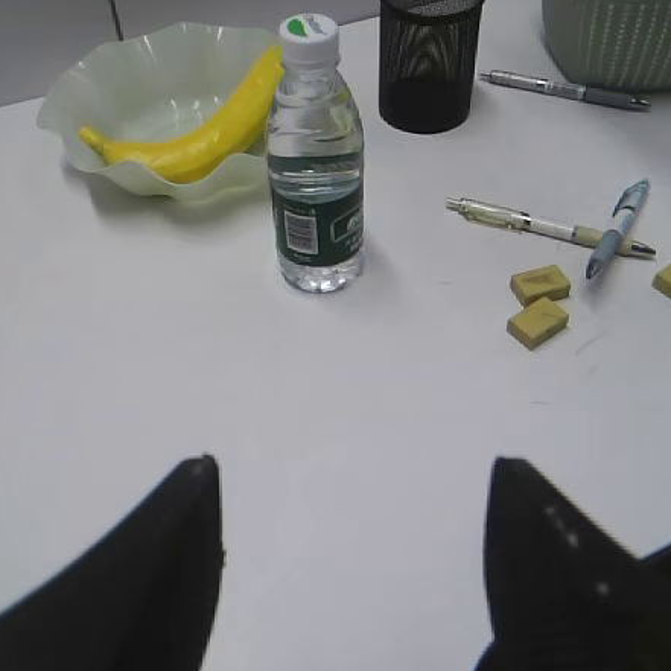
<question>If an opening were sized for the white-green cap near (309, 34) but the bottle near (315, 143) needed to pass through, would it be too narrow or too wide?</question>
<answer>too narrow</answer>
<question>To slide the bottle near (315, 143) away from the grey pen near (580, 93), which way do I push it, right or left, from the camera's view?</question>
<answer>left</answer>
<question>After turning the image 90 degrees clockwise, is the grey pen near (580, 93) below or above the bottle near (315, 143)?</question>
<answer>below</answer>
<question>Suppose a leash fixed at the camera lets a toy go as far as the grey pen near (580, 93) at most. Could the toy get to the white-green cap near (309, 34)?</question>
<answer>yes</answer>
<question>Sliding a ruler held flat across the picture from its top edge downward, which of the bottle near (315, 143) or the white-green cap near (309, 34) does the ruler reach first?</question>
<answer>the white-green cap</answer>
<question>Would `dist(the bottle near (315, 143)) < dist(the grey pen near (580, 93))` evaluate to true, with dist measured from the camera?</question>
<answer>yes</answer>
